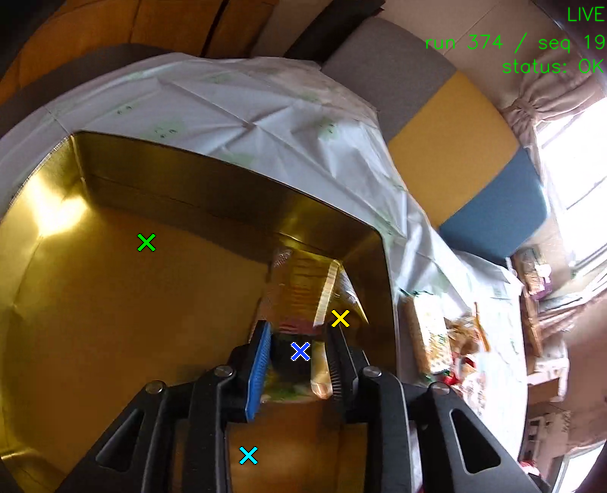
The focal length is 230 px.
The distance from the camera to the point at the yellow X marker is 0.142 m.
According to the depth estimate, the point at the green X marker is 0.140 m from the camera.
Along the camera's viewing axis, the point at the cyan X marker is 0.109 m out.
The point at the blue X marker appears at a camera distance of 0.117 m.
